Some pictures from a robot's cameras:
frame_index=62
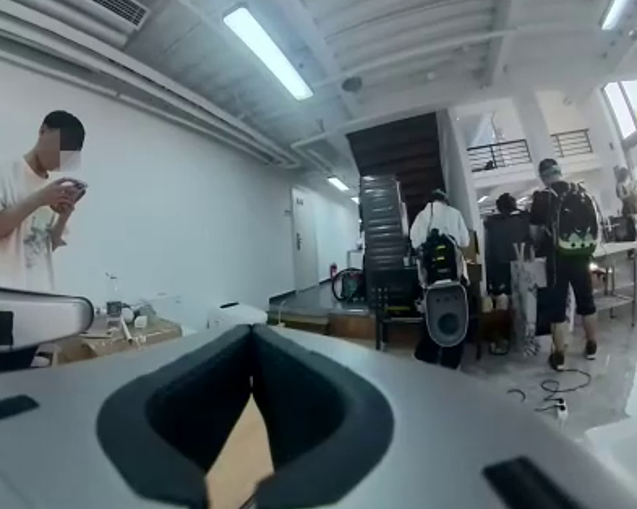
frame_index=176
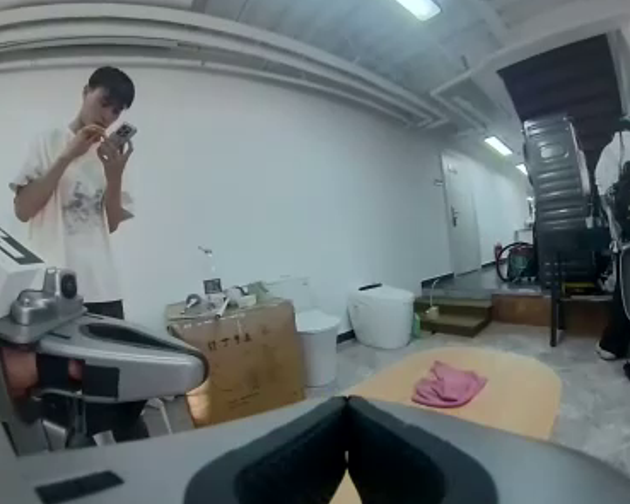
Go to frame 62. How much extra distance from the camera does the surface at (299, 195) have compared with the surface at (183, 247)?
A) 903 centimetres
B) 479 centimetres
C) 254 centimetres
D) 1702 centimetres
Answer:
C
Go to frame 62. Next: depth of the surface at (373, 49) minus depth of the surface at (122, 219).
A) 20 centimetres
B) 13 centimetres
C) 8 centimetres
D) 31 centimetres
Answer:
D
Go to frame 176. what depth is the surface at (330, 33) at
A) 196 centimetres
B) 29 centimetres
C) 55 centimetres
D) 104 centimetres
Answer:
A
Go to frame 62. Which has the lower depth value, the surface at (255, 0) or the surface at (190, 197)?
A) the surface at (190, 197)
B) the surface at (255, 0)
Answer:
B
